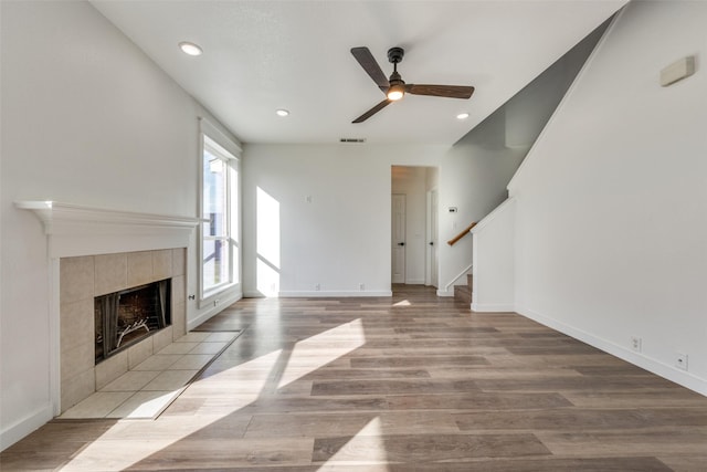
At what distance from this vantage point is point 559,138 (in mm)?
3188

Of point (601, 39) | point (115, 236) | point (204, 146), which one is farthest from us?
point (204, 146)

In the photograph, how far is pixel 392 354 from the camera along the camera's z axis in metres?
2.63

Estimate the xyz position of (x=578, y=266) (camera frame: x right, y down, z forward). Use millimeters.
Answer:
(2390, 329, 2959)

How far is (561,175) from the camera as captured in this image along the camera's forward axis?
3182 millimetres

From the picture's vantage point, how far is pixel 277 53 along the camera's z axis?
241 cm

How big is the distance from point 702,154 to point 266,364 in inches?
142

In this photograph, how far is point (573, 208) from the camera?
3.01m

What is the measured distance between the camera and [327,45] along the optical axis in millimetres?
2320

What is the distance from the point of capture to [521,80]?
9.35 feet

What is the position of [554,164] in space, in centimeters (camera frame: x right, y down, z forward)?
(237, -85, 329)

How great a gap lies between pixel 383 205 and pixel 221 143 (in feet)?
9.11

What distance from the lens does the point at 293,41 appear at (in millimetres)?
2268

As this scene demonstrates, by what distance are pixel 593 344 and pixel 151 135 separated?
4.75 meters

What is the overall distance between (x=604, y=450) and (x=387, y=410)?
114 cm

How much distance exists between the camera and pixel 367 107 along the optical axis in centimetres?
347

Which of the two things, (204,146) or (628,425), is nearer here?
(628,425)

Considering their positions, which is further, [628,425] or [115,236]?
[115,236]

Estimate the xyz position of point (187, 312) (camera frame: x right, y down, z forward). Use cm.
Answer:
(-192, 88, 321)

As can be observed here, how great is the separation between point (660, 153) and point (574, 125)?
3.19 feet

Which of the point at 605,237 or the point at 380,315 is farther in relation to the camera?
the point at 380,315

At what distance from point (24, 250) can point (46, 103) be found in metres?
0.88

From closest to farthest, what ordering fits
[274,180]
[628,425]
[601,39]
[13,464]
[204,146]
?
[13,464]
[628,425]
[601,39]
[204,146]
[274,180]
